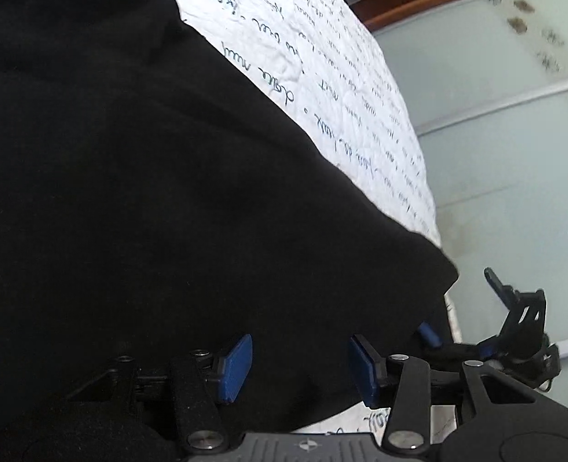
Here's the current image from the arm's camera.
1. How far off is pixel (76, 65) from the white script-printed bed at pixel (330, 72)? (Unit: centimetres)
31.0 cm
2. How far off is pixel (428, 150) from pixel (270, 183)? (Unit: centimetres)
96.9 cm
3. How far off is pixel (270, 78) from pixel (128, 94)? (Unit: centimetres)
14.6 cm
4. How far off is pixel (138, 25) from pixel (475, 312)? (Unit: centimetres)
87.4 cm
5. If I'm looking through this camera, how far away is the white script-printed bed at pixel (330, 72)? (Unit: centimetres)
36.1 cm
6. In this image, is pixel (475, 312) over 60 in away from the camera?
no
